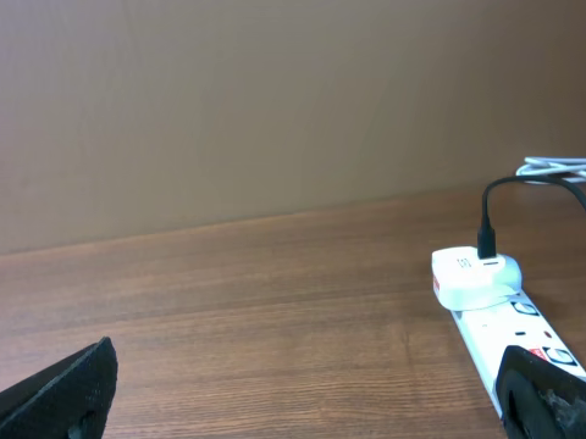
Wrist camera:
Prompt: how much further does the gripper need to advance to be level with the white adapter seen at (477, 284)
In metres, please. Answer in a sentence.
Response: Projected onto the approach axis, the distance from the fingertips to the white adapter seen at (477, 284) comes to 0.197 m.

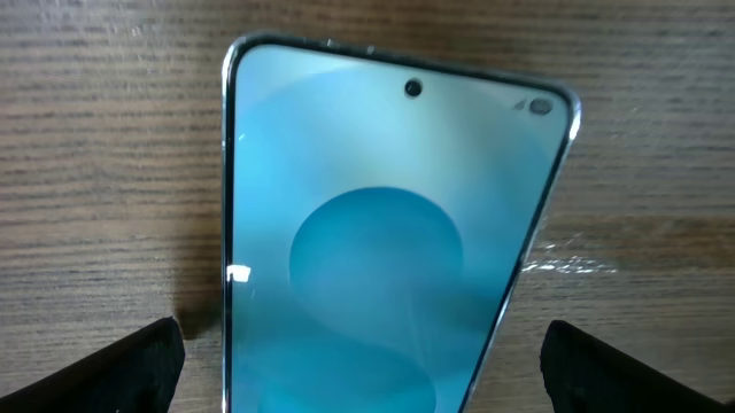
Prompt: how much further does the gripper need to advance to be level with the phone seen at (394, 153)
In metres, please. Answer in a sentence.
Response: Projected onto the approach axis, the distance from the fingertips to the phone seen at (394, 153) comes to 0.008 m.

